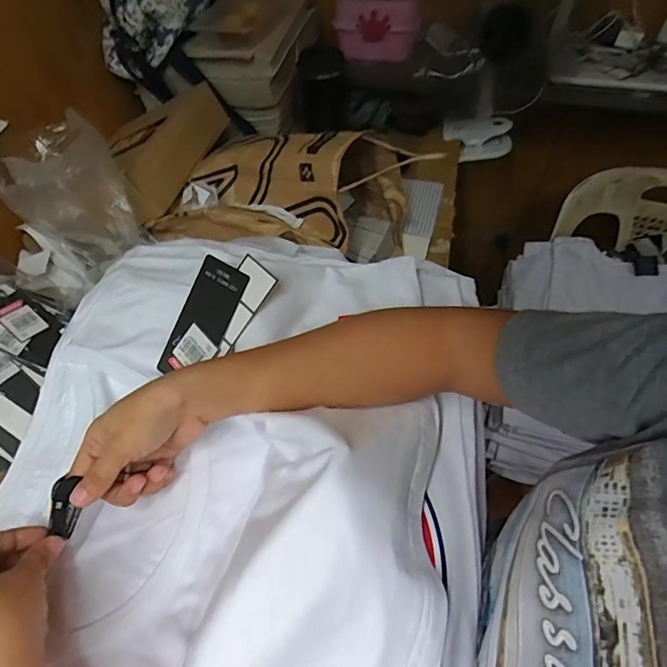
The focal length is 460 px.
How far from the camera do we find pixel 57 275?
637 mm

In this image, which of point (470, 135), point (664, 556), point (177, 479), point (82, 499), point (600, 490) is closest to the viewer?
point (664, 556)

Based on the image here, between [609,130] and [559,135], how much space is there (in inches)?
3.79

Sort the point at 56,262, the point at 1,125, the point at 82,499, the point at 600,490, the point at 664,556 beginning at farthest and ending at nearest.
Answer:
the point at 56,262, the point at 1,125, the point at 82,499, the point at 600,490, the point at 664,556

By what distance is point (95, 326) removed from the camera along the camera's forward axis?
399 mm

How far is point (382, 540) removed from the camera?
282mm

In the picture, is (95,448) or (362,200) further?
(362,200)

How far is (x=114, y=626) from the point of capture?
0.932 feet

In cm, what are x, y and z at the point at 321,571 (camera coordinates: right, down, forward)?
(-0.7, 13.4, 25.8)

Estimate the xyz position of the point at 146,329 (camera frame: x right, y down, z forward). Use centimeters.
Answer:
(-16.3, -0.3, 39.9)

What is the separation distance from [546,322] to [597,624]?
0.547 feet

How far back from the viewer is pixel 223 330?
370mm

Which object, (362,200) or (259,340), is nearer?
(259,340)

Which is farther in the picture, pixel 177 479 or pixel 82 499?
pixel 177 479

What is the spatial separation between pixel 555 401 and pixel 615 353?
44mm

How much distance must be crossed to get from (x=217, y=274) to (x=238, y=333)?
0.174 ft

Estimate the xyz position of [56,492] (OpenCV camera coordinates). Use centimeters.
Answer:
(-18.7, 10.7, 30.8)

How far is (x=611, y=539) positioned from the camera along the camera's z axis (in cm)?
21.2

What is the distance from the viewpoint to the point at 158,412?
309 mm

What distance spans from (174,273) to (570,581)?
374 mm

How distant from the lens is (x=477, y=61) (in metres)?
0.73

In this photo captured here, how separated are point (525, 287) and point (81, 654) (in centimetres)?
94.1

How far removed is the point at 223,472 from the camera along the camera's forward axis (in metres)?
0.36
